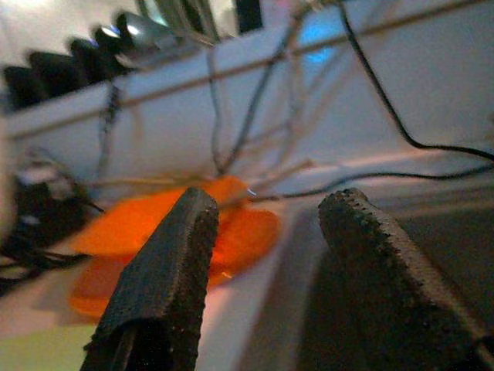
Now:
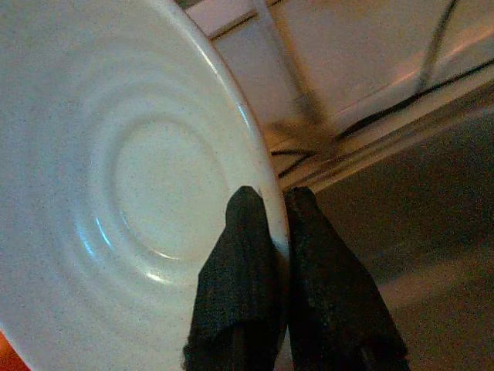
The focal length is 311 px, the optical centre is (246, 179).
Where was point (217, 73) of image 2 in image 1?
moved
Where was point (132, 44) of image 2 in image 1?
out of view
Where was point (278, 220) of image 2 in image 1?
moved
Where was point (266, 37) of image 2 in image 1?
out of view
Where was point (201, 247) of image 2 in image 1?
out of view
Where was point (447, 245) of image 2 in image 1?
out of view
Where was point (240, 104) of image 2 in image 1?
moved
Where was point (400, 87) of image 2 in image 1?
out of view
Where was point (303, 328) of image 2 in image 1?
on the gripper
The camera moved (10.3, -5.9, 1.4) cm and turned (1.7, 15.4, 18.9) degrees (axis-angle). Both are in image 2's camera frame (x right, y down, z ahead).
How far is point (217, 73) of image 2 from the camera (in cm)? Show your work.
Same point in image 1: it moved, so can't triangulate
Depth ≈ 6.6 cm
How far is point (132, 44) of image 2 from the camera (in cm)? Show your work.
Same point in image 1: out of view, so can't triangulate
Depth ≈ 10.5 cm
